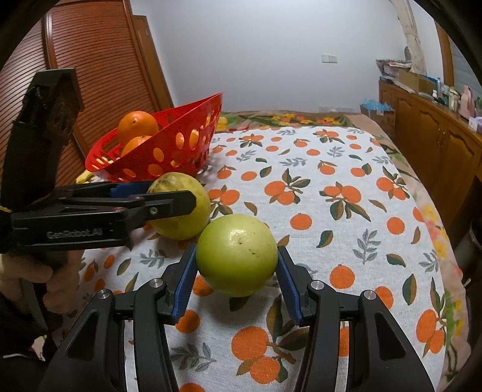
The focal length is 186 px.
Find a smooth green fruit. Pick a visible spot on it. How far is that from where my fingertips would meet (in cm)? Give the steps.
Where the fingertips would meet: pixel (237, 251), depth ≈ 12.9 cm
Smooth green fruit: pixel (237, 255), depth ≈ 8.7 cm
Forward = object depth - fingertip depth = 8.7 - 12.9 = -4.2 cm
Right of the fingertips ≈ -0.1 cm
Down from the fingertips ≈ -1.0 cm
Straight-line distance = √(forward² + right² + down²) = √((-4.2)² + (-0.1)² + (-1.0)²) = 4.3 cm
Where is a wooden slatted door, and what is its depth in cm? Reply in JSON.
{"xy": [99, 75], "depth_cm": 67.7}
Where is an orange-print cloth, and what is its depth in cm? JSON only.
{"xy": [331, 196], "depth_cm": 18.0}
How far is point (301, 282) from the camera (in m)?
0.079
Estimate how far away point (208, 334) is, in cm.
10.7
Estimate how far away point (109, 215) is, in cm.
7.7
